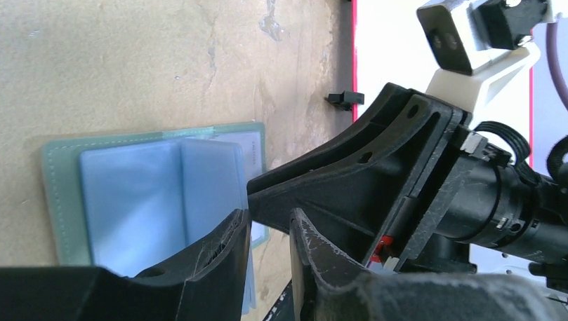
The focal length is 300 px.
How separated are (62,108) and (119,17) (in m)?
0.056

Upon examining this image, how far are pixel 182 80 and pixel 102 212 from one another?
9.0 centimetres

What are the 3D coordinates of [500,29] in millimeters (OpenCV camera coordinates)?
(101, -61, 140)

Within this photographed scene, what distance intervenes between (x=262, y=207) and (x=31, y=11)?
0.137 meters

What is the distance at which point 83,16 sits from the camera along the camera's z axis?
0.139 meters

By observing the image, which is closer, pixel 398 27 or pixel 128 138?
pixel 128 138

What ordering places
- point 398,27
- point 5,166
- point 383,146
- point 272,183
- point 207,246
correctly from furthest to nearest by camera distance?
point 398,27
point 272,183
point 383,146
point 5,166
point 207,246

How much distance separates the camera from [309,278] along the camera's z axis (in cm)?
6.8

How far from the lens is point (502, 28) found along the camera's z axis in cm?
13.9

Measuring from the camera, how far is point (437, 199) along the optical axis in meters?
0.153

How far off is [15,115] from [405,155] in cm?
17.4

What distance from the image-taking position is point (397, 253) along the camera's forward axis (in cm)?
16.8

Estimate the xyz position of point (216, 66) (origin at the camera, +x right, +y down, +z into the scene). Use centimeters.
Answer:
(-4.7, -6.6, 21.3)

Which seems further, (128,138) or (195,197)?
(195,197)

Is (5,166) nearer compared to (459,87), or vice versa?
(5,166)

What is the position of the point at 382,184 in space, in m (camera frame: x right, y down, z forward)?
(0.053, 0.013, 0.161)

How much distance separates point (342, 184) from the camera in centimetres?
16.5

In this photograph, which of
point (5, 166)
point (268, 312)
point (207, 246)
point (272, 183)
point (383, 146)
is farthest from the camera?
point (268, 312)

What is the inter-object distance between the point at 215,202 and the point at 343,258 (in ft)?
0.357

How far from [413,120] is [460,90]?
0.036 metres

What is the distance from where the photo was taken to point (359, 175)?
161 millimetres

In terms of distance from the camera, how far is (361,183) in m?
0.163

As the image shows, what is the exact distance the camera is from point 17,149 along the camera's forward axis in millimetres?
121
